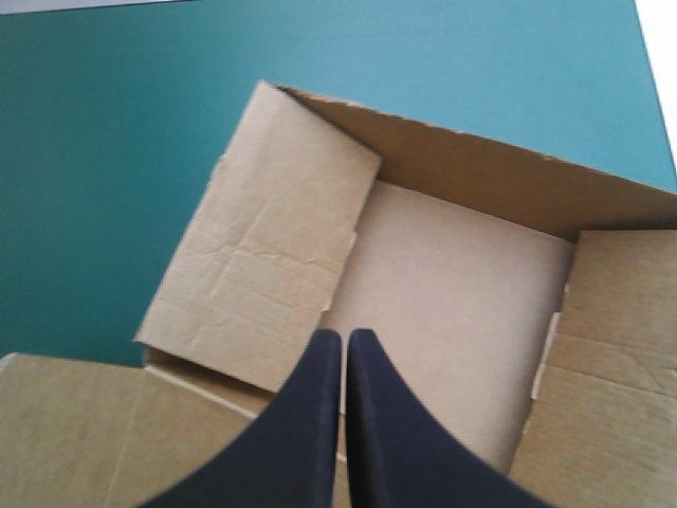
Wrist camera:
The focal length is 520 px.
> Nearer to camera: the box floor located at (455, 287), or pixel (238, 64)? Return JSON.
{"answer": "box floor located at (455, 287)"}
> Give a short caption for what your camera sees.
An open, empty cardboard box sits on a teal surface.
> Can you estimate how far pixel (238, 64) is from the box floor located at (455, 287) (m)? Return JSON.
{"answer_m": 0.276}
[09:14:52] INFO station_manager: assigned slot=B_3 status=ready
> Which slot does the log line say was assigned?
B_3
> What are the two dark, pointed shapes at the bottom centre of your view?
They look like the two fingers of my gripper.
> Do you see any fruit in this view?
No, there isn't any.
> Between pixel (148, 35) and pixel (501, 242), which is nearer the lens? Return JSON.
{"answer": "pixel (501, 242)"}
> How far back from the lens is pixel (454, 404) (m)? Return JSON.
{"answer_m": 0.366}
